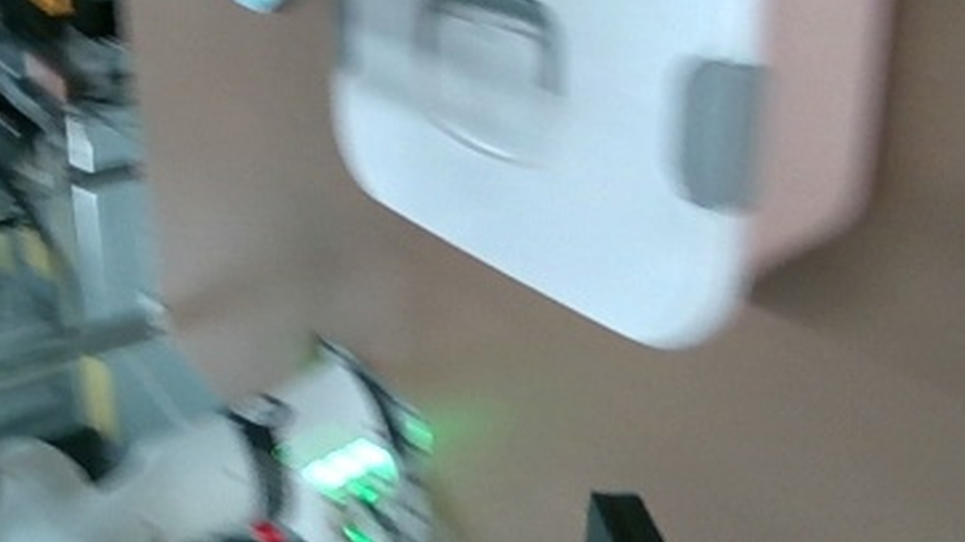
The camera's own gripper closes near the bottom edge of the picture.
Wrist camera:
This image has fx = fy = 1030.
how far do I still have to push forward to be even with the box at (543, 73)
370 millimeters
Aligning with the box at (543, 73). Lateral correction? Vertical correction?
106 millimeters right, 53 millimeters up
